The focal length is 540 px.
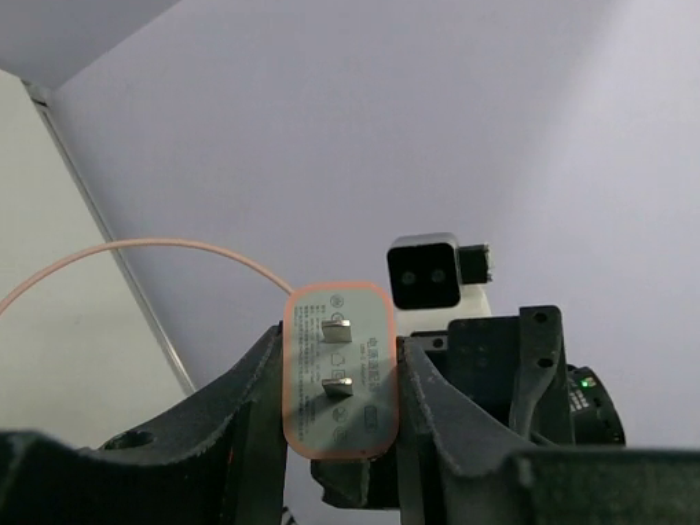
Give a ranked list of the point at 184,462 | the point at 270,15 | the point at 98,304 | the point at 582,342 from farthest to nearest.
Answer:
the point at 270,15 > the point at 582,342 > the point at 98,304 > the point at 184,462

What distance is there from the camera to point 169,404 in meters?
0.658

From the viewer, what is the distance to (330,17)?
74.5 cm

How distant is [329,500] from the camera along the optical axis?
0.243 meters

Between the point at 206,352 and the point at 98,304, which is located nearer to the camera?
the point at 98,304

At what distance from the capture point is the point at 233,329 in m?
0.776

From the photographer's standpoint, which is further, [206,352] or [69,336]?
[206,352]

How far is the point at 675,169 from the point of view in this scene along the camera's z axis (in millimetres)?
668

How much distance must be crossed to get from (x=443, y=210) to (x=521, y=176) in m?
0.111

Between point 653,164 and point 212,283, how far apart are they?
61.5 centimetres

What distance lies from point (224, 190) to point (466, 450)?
0.741 metres

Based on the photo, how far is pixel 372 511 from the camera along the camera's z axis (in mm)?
749

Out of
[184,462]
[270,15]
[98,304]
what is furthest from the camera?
[270,15]

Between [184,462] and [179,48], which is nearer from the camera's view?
[184,462]

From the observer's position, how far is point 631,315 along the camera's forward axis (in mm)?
680

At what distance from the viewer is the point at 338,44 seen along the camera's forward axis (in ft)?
2.438

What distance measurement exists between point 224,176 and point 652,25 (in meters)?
0.597

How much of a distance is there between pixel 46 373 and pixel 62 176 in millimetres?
309

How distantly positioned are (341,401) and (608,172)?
0.669 m

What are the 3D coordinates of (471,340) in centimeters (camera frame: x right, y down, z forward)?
(6.6, 4.2, 29.1)

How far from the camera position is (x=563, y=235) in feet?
2.277

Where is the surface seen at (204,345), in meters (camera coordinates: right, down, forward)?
(-0.211, 0.121, 0.784)

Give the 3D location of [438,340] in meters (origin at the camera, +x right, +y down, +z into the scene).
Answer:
(0.050, 0.045, 0.305)
